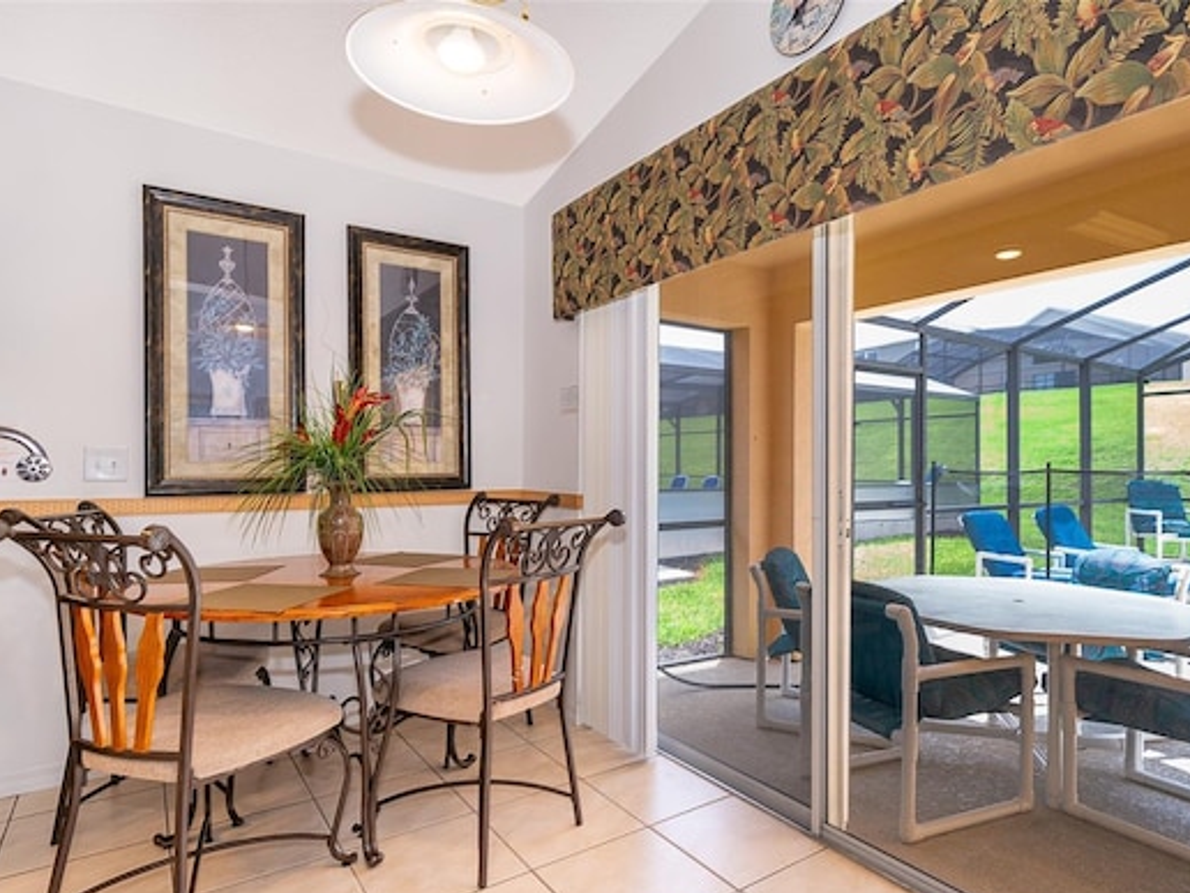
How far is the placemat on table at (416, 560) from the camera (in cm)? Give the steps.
Edge pixels: (363, 557), (449, 561)
Physical span ≈ 34.4 cm
Span in the image = √((449 − 363)² + (561 − 557)²) = 86 px
Focal length ≈ 690 px
Distance = focal length × physical span / span in the image = 690 × 34.4 / 86 = 276.0 cm
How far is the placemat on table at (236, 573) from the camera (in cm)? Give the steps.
Edge pixels: (200, 569), (283, 566)
Physical span ≈ 28.8 cm
Span in the image = √((283 − 200)² + (569 − 566)²) = 83 px
Distance = focal length × physical span / span in the image = 690 × 28.8 / 83 = 239.4 cm
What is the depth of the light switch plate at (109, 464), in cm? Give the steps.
Edge pixels: (83, 465), (129, 465)
Physical span ≈ 17.6 cm
Span in the image = 129 − 83 = 46 px
Distance = focal length × physical span / span in the image = 690 × 17.6 / 46 = 264.0 cm
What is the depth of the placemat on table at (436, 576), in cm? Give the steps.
Edge pixels: (383, 581), (477, 581)
Physical span ≈ 31.5 cm
Span in the image = 477 − 383 = 94 px
Distance = focal length × physical span / span in the image = 690 × 31.5 / 94 = 231.2 cm
